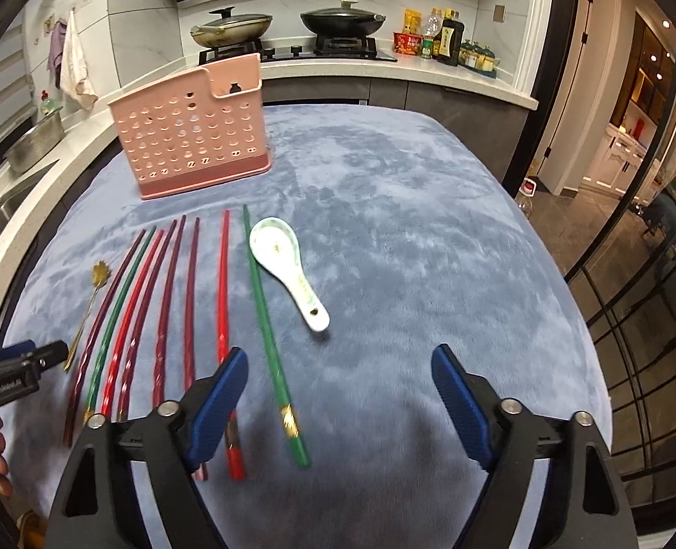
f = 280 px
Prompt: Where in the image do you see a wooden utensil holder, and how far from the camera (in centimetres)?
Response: I can't tell, because I don't see any wooden utensil holder.

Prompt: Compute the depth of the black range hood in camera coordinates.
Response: The camera can't see the black range hood from here.

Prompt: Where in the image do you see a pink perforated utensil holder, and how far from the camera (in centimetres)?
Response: (194, 132), 25.9 cm

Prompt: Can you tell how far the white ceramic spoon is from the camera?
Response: The distance between the lens and the white ceramic spoon is 21.4 cm.

